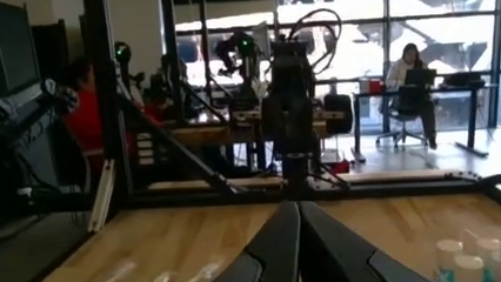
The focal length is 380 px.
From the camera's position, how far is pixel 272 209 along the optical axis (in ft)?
2.375

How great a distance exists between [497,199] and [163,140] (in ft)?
2.102

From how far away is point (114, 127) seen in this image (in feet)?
2.504

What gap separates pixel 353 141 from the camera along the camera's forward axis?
449.8 cm

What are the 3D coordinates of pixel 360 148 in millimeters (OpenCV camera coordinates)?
(1291, 90, 4420)

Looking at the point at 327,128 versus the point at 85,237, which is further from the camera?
the point at 85,237

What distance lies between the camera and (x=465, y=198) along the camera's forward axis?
700mm

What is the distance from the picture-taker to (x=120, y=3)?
370.3 cm

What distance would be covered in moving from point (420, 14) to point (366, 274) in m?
4.922

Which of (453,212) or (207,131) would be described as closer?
(453,212)

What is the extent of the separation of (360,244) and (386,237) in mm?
542

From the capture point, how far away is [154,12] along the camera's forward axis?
144.20 inches

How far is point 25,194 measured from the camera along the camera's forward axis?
2.731 feet

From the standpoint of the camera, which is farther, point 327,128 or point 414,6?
point 414,6

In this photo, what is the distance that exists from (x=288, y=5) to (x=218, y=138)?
321.8 cm

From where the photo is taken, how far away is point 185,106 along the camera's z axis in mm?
2027

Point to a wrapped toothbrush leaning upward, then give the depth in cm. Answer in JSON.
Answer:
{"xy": [493, 259], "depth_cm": 30.8}

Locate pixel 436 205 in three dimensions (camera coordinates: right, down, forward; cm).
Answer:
(34.2, 11.7, 67.9)
